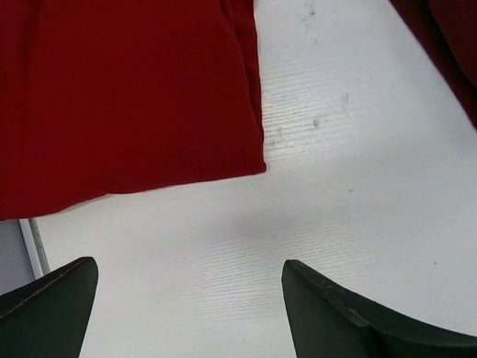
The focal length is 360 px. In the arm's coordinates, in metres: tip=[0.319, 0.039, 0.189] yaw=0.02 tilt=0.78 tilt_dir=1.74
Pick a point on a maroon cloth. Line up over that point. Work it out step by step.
Maroon cloth: pixel (456, 29)
Where the gripper would land: (225, 221)
Error right in the picture ≈ 0.169 m
Error up in the picture ≈ 0.145 m
Picture right, in the arm's axes = (cos(yaw), sin(yaw)) = (cos(0.02), sin(0.02)) = (1.000, 0.020)
Picture up, in the arm's axes = (-sin(yaw), cos(yaw)) = (-0.020, 1.000)
Move = error right · picture right + error up · picture up = 0.169 · (1.000, 0.020) + 0.145 · (-0.020, 1.000) = (0.166, 0.148) m
Goal = tip + move = (0.319, 0.039) + (0.166, 0.148) = (0.485, 0.187) m
Length of the move = √(0.166² + 0.148²) = 0.222 m
Already lined up (within 0.02 m)? 0.222 ≥ 0.02, so no
